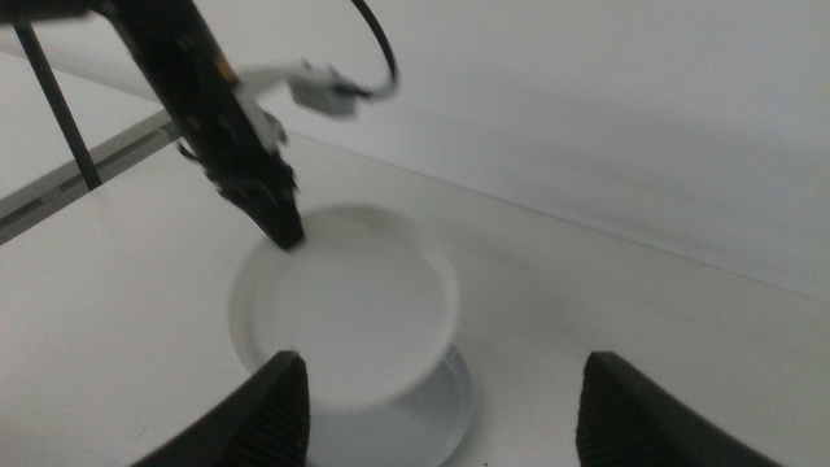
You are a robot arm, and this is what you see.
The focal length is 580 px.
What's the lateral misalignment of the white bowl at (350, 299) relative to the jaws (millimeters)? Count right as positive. -57
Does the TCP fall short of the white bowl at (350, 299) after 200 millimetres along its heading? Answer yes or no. Yes
